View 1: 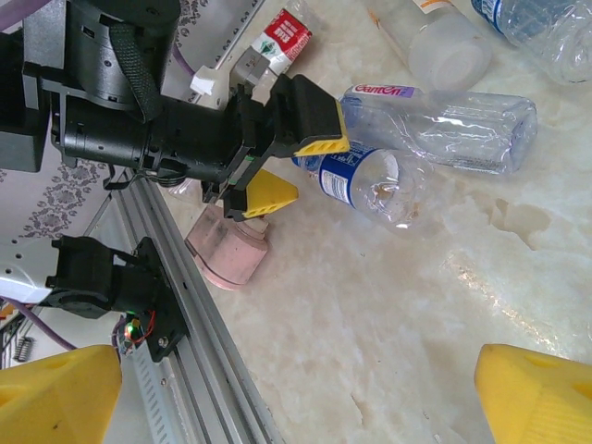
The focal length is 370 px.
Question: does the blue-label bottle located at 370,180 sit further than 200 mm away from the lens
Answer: Yep

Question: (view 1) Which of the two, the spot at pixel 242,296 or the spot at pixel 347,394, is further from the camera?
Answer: The spot at pixel 242,296

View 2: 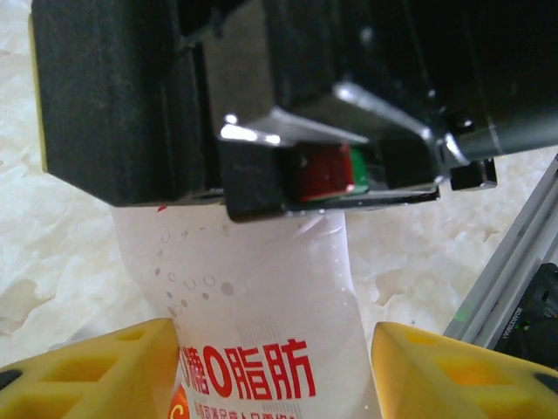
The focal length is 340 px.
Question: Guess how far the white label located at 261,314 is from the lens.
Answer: 81 mm

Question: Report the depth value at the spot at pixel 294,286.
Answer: 81 mm

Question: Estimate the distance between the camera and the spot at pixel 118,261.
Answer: 268 mm

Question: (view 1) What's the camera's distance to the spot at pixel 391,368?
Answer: 291 mm

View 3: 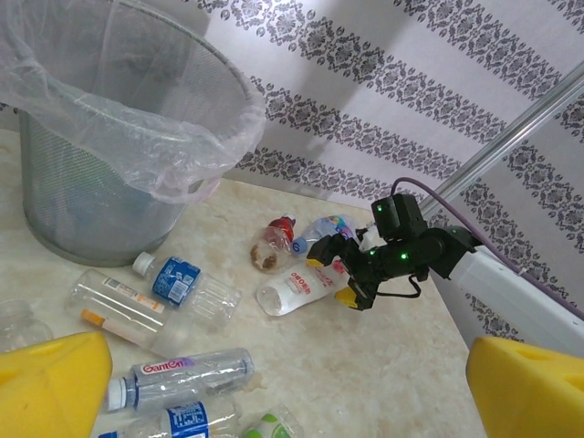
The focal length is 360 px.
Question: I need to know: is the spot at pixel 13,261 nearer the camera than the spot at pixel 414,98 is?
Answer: Yep

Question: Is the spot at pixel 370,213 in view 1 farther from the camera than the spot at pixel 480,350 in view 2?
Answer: Yep

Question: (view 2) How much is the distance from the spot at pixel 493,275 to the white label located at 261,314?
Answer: 391 mm

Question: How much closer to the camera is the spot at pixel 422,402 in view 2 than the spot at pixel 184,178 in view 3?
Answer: 308 mm

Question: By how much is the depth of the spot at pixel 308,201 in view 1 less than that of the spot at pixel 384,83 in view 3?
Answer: 287 mm

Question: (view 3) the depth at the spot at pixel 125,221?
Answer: 449 mm

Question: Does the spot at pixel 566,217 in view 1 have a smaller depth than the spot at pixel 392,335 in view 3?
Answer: Yep

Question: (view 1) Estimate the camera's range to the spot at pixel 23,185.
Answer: 652 mm

